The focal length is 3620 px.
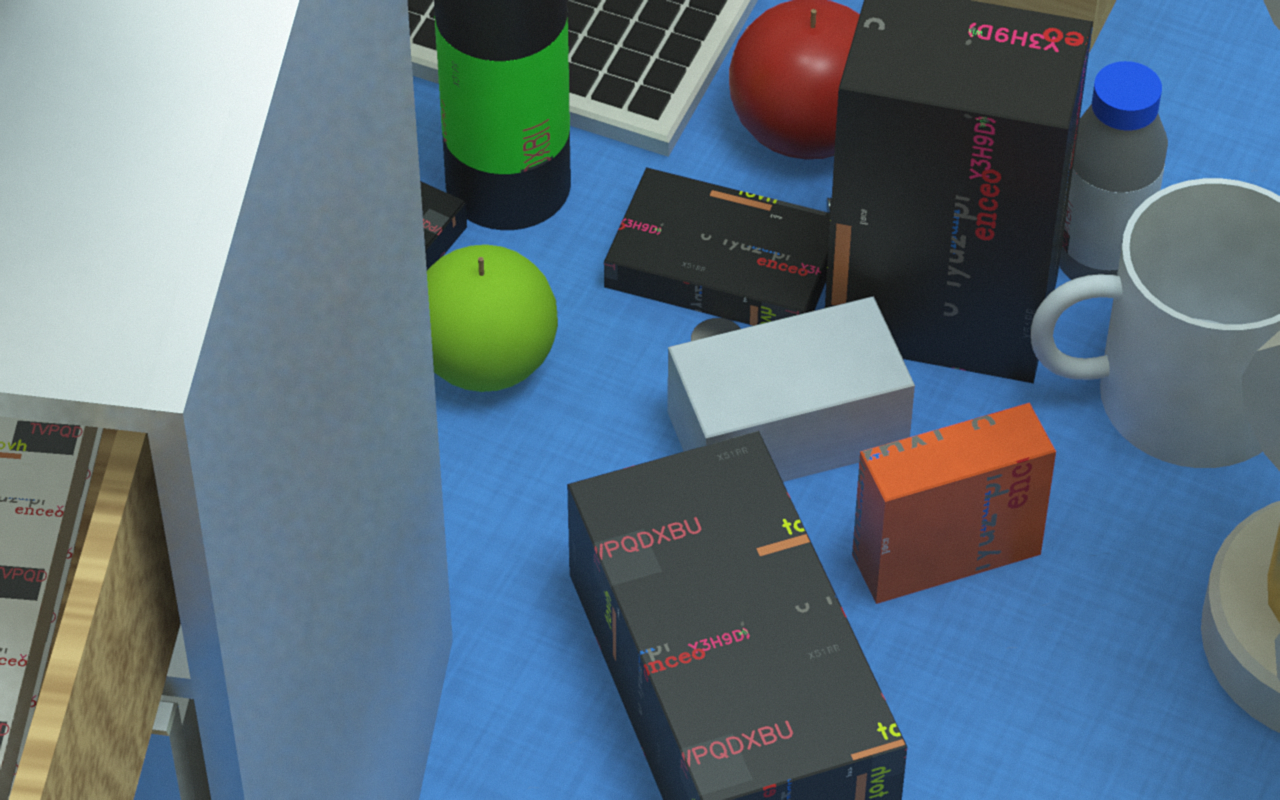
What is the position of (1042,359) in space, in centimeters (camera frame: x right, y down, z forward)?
(17.9, -1.8, 161.1)

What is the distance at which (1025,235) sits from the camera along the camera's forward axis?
1573 mm

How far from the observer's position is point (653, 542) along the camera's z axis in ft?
4.957

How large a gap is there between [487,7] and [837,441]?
0.808 feet

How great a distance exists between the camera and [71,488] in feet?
3.585

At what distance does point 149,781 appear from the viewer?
109.7 cm

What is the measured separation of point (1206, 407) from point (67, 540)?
65.0cm

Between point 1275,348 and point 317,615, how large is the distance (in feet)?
1.320

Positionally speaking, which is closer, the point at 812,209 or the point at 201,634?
the point at 201,634

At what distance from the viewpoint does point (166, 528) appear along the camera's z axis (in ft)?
3.316

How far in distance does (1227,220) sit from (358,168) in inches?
21.58

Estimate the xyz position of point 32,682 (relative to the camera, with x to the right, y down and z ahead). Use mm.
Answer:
(-178, 83, 1060)

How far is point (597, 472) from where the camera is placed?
1619 mm

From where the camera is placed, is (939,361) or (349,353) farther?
(939,361)

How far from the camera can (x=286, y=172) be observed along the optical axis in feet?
3.523

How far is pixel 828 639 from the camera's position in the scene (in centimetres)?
148.1

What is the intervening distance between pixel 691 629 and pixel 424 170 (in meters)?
0.344

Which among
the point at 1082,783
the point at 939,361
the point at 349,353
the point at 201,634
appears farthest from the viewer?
the point at 939,361

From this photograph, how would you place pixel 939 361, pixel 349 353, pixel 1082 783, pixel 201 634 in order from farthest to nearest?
pixel 939 361 > pixel 1082 783 > pixel 349 353 > pixel 201 634

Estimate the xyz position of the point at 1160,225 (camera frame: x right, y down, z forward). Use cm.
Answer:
(23.1, -7.8, 160.8)

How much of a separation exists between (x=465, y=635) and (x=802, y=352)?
195mm

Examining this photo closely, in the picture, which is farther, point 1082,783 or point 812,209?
point 812,209

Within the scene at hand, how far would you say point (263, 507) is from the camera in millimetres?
1097
